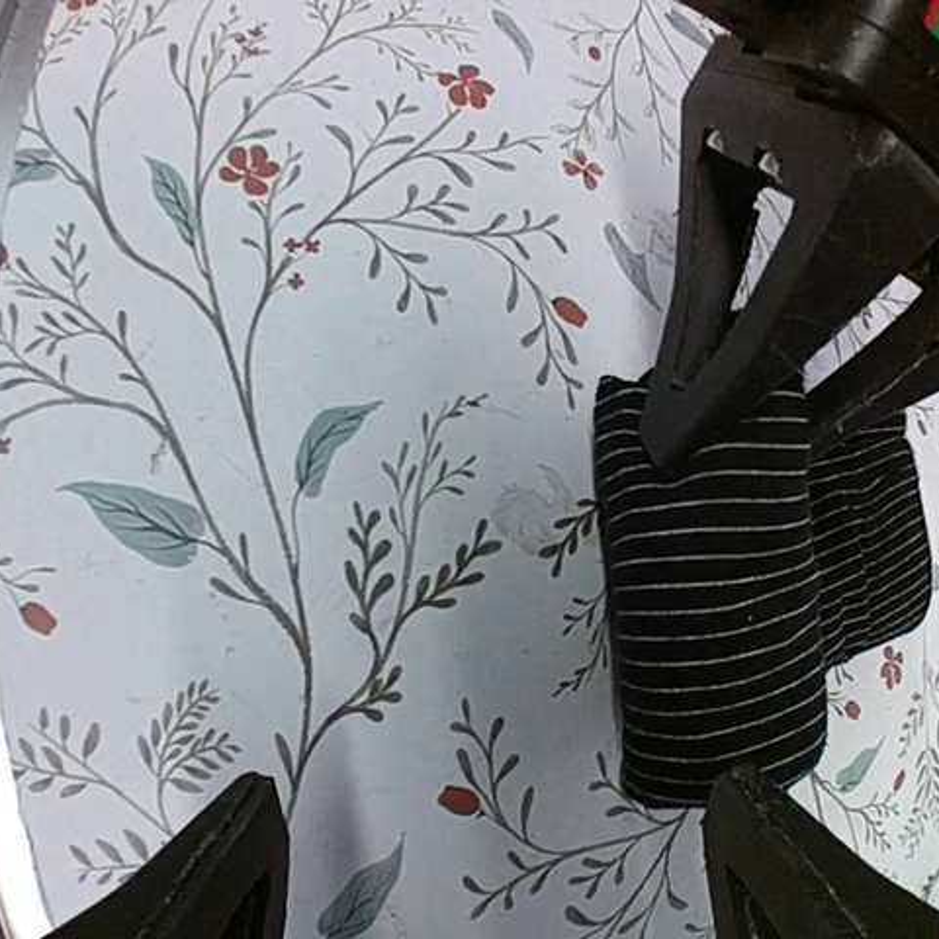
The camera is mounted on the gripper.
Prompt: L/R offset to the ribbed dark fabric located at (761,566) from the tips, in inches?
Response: 2.0 to the right

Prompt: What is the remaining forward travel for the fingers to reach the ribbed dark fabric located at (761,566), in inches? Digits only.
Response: 1.4

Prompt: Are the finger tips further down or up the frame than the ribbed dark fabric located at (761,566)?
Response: down

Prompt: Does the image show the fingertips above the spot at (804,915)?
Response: yes

